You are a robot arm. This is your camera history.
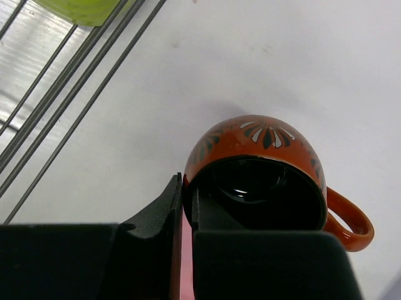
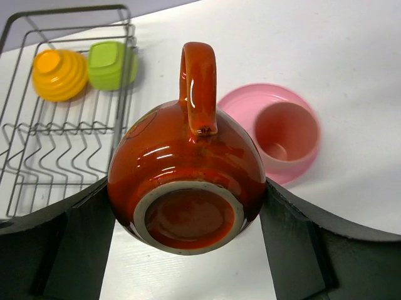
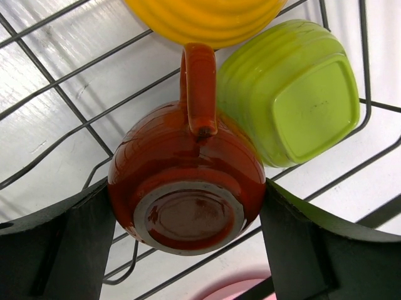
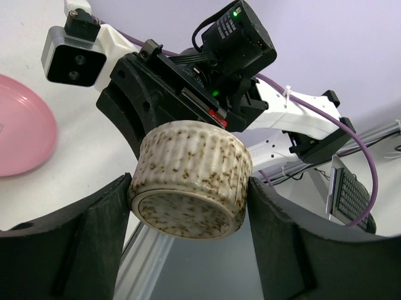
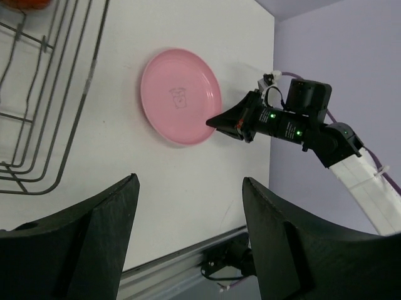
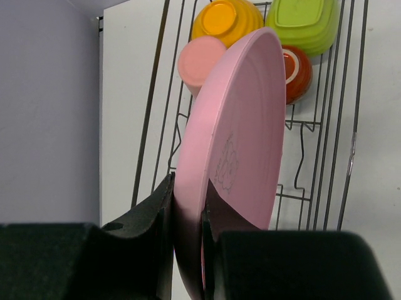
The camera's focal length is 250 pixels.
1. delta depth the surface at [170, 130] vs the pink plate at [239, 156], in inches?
10.0 inches
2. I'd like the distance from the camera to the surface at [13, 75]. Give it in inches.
15.5 inches
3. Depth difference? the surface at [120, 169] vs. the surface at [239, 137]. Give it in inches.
11.5 inches
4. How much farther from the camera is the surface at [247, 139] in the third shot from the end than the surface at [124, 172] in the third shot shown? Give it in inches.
29.9 inches
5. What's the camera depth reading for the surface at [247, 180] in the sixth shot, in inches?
8.6 inches
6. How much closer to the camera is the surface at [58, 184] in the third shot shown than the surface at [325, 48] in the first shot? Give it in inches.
2.3 inches
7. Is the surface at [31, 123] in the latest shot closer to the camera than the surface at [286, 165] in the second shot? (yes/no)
no
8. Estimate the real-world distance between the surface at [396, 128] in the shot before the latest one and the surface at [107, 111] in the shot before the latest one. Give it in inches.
28.8 inches
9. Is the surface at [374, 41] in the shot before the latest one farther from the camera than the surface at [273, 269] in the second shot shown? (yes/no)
yes
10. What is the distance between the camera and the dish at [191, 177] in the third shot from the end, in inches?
4.5 inches
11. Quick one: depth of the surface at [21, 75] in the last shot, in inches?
16.0 inches
